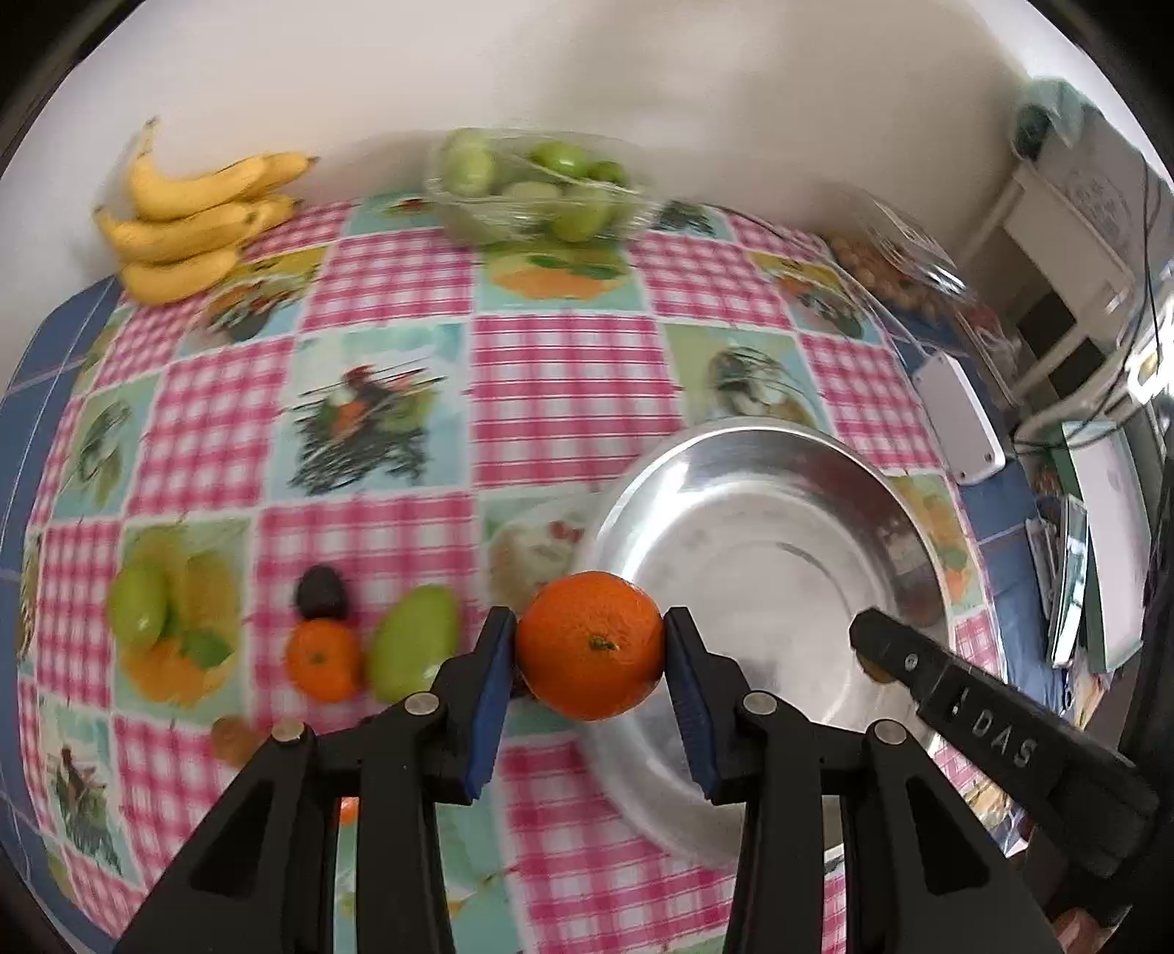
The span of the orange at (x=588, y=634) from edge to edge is 3.8 centimetres.
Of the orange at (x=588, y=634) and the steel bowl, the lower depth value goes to the orange.
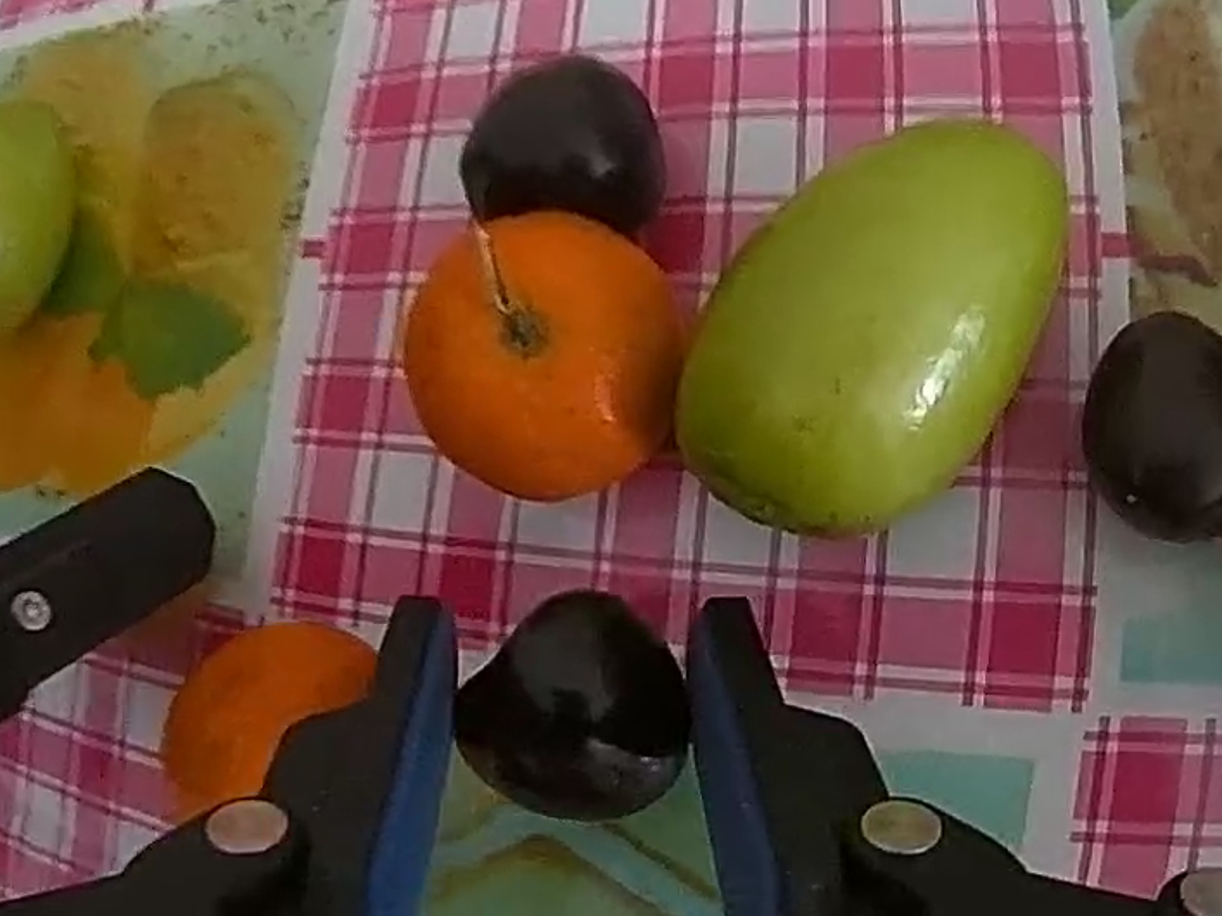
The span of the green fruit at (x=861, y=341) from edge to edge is 3.4 centimetres.
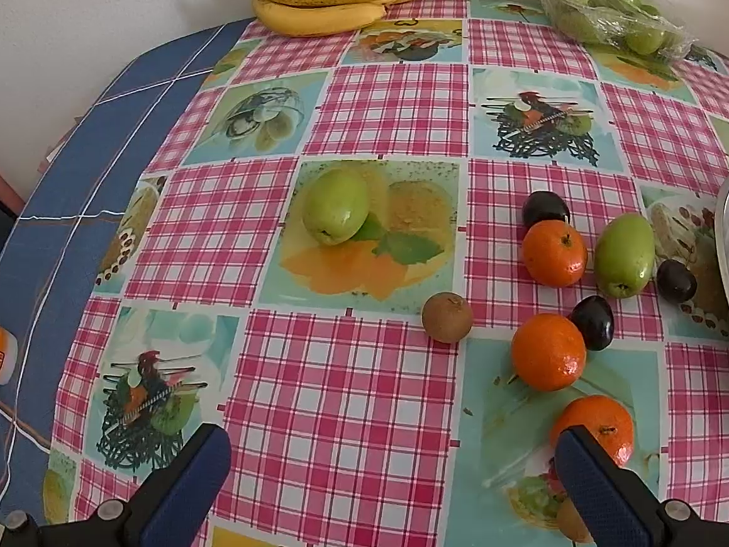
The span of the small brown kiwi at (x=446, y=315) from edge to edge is 2.5 centimetres.
